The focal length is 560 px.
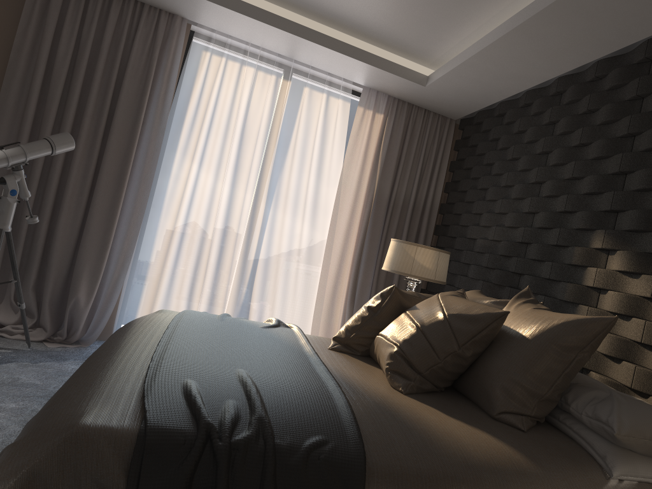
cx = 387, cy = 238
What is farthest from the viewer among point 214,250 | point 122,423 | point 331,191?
point 331,191

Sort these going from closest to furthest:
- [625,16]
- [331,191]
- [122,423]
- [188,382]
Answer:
[122,423] → [188,382] → [625,16] → [331,191]

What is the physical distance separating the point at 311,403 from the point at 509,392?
0.77 meters

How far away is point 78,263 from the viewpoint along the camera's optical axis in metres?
3.88

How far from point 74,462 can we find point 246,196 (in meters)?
3.45

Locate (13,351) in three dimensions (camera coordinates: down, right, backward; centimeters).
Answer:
(70, -233, -348)

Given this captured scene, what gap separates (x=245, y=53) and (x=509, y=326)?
325 cm

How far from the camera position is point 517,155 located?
155 inches

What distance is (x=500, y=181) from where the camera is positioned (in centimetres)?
414

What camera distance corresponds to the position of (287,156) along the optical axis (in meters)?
4.63

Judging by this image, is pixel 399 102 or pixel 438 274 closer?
pixel 438 274

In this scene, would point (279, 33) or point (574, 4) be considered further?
point (279, 33)

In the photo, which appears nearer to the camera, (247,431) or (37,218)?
(247,431)

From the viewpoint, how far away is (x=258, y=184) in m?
4.57

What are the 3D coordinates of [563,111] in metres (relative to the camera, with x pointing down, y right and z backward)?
(-0.80, 1.10, -3.51)

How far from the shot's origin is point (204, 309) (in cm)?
451

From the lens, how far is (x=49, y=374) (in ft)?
10.6

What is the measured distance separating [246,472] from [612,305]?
75.6 inches

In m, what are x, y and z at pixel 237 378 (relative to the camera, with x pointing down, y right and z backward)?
(0.44, -0.47, -1.75)

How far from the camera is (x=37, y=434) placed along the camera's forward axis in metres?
1.33

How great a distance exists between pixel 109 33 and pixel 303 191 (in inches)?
71.0

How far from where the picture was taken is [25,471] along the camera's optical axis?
1215 millimetres

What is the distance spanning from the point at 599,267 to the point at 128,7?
3.66 meters
